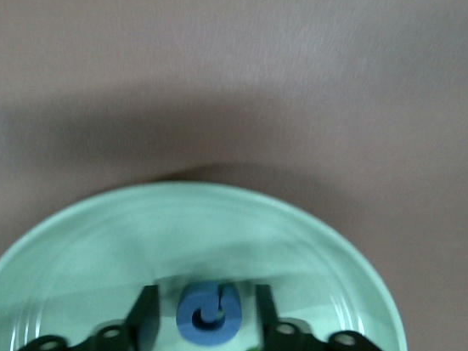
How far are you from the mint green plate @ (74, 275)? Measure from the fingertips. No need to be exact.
~6 cm
